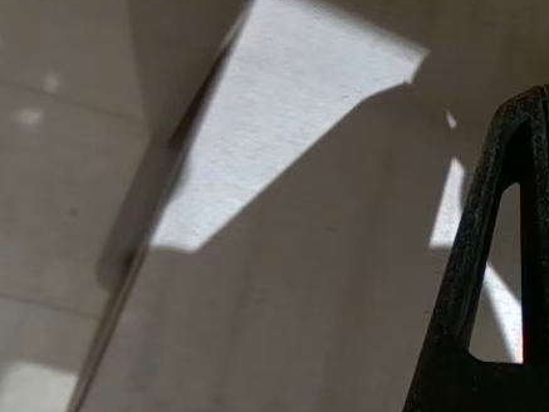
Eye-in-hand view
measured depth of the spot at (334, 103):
17 cm
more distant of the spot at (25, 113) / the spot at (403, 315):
the spot at (25, 113)
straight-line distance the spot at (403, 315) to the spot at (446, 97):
5 cm
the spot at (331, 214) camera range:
17 cm
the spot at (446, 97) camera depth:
17 cm
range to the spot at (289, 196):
17 cm
